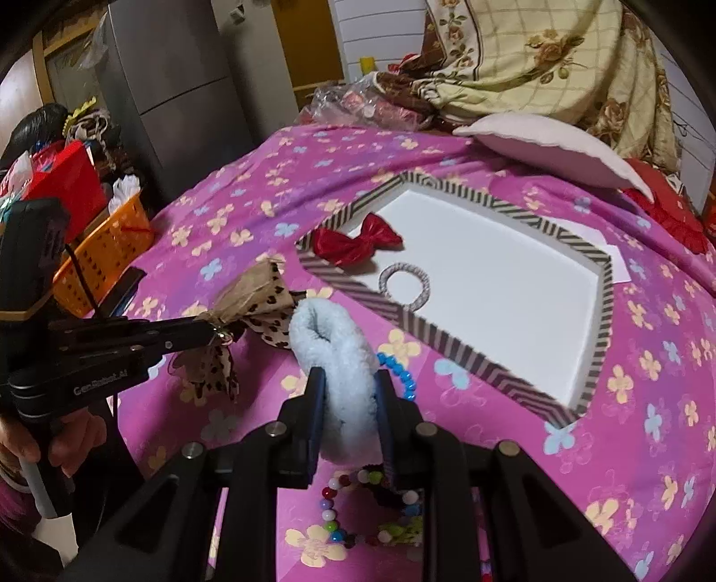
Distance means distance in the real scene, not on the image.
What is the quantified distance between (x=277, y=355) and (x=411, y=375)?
0.421ft

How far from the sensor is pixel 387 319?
0.855ft

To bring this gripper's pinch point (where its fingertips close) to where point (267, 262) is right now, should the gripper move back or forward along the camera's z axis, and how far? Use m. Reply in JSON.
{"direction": "forward", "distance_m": 0.053}

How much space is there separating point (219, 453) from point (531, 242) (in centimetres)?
38.3

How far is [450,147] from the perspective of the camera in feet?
1.621

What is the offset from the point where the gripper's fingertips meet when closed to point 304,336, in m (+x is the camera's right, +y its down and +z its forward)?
(-0.021, -0.022, 0.001)

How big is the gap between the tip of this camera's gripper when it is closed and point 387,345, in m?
0.122

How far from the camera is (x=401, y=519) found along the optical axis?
13.4 centimetres

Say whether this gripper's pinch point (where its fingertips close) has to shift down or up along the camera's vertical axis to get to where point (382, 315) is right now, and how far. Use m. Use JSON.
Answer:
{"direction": "up", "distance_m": 0.028}

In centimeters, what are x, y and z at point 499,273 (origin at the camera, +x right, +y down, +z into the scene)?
(17.3, -3.7, 27.1)

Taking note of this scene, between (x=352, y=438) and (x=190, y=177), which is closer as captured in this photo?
(x=352, y=438)

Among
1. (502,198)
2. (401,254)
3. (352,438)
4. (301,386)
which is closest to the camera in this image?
(352,438)

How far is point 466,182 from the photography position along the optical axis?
0.397 metres

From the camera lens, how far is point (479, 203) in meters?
0.330

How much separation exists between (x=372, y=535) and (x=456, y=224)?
0.357m

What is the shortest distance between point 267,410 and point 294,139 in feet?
2.375

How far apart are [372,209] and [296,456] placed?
1.170ft

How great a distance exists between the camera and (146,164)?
949 millimetres

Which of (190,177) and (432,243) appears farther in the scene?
(190,177)

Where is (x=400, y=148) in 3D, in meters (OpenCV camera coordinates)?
(0.127, -0.361, 0.544)

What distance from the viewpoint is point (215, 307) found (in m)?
0.184

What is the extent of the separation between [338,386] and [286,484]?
5.2cm

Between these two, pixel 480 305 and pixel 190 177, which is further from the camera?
pixel 190 177

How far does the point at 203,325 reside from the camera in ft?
0.574

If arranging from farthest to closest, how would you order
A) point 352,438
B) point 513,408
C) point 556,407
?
point 513,408 > point 556,407 > point 352,438

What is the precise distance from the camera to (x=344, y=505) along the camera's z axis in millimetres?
163

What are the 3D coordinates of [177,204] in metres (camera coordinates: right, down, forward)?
(-0.444, -0.269, 0.591)
